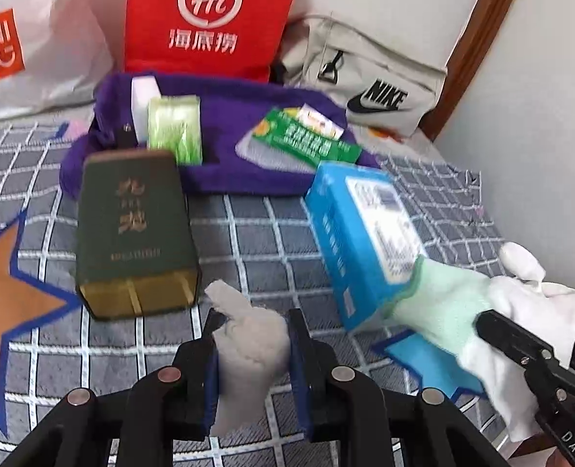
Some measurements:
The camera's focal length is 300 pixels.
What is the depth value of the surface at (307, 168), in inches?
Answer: 13.6 in, roughly.
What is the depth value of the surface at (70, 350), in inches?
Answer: 6.2 in, roughly.
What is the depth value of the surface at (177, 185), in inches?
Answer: 8.1 in, roughly.
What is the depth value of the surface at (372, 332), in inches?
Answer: 10.0 in, roughly.
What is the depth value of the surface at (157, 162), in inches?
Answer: 8.4 in, roughly.
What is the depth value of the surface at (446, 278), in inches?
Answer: 7.2 in, roughly.
